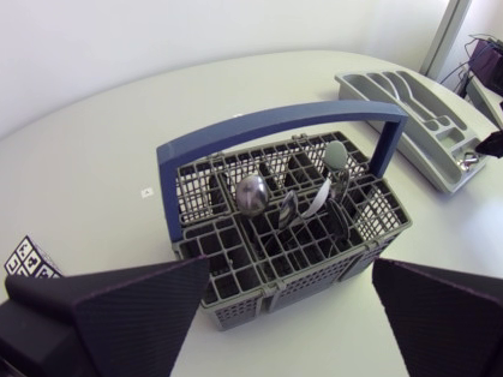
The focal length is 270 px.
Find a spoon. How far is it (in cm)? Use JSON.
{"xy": [251, 192], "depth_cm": 21.7}
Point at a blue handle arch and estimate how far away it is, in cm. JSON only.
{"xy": [279, 120], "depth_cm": 17.0}
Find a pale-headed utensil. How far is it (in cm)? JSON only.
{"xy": [334, 156], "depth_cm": 28.0}
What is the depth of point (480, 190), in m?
0.503
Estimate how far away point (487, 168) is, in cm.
56.5
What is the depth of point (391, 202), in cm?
28.2
